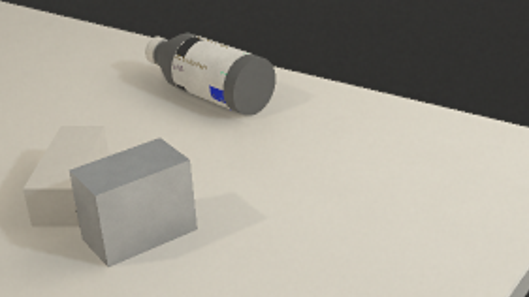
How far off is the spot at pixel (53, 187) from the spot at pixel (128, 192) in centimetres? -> about 8.7 cm
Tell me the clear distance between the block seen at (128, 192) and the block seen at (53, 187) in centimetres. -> about 1.8 cm
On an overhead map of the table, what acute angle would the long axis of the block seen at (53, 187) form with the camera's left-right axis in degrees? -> about 86 degrees
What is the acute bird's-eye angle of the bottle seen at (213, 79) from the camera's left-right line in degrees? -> about 44 degrees
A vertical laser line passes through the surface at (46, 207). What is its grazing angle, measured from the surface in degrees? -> about 0 degrees
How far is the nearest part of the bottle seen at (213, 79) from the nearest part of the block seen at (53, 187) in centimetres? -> about 12.6 cm
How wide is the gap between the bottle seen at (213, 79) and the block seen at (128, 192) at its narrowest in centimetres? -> about 15.2 cm
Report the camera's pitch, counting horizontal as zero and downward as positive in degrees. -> about 29 degrees
